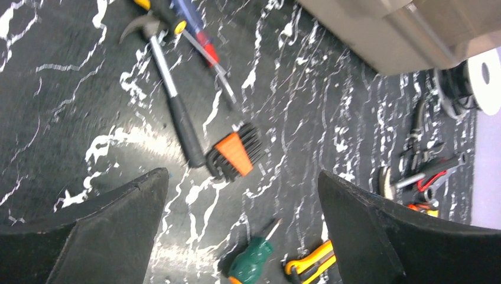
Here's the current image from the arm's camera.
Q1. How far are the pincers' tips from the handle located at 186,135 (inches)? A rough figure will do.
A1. 6 inches

